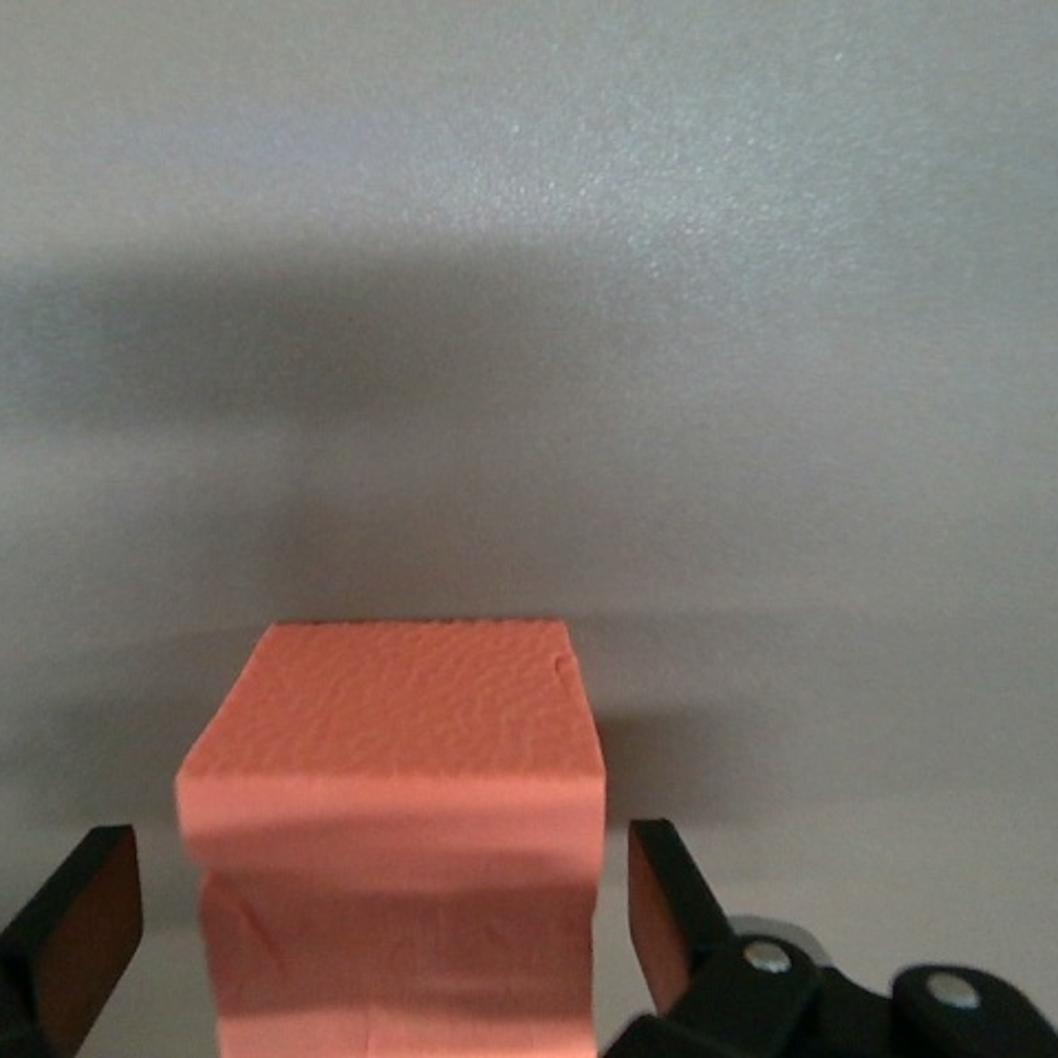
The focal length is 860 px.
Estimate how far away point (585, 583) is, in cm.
16.8
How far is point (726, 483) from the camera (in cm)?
16.2
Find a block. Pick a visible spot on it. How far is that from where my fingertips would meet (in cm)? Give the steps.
Where the fingertips would meet: at (385, 842), depth ≈ 16.4 cm
Block: at (389, 792), depth ≈ 12.2 cm
Forward = object depth − fingertip depth = 12.2 − 16.4 = -4.2 cm
Right of the fingertips ≈ 0.3 cm
Down from the fingertips ≈ -2.3 cm
Distance = √(forward² + right² + down²) = √((-4.2)² + 0.3² + (-2.3)²) = 4.8 cm
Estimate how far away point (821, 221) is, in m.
0.149
